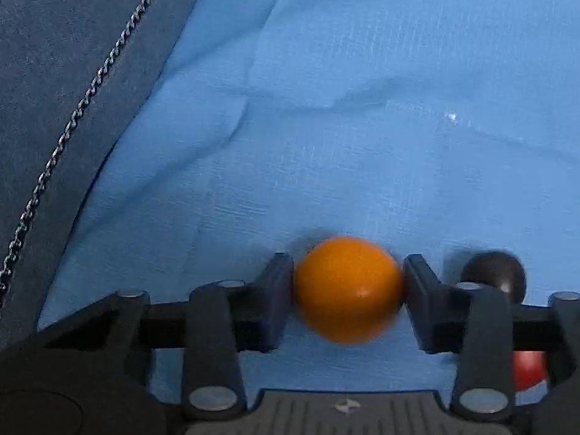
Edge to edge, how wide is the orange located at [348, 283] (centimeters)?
3.3 cm
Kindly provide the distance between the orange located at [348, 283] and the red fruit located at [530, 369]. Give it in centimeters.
7.3 cm
